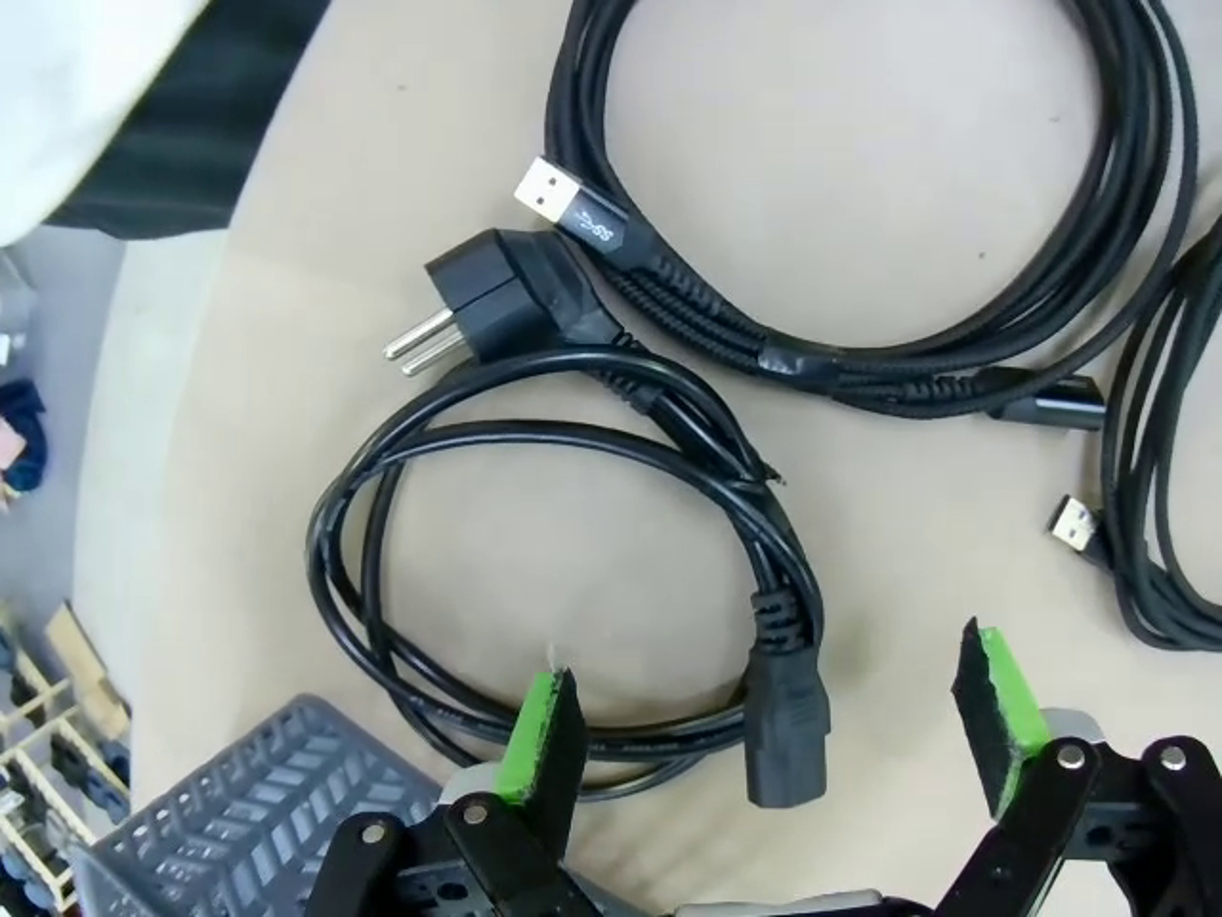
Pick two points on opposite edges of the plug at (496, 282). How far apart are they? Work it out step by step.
Actual size ≈ 3.2 cm
Edges: (489, 230), (508, 356)
Apparent size = √((508 − 489)² + (356 − 230)²) = 127 px
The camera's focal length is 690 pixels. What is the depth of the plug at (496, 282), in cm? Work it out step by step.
Distance from the camera = focal length × actual size / apparent size = 690 × 3.2 / 127 = 17.4 cm
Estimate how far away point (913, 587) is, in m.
0.187
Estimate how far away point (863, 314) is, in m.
0.171
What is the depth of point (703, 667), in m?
0.211
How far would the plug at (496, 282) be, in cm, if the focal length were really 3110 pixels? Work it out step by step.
Distance from the camera = focal length × actual size / apparent size = 3110 × 3.2 / 127 = 78.4 cm
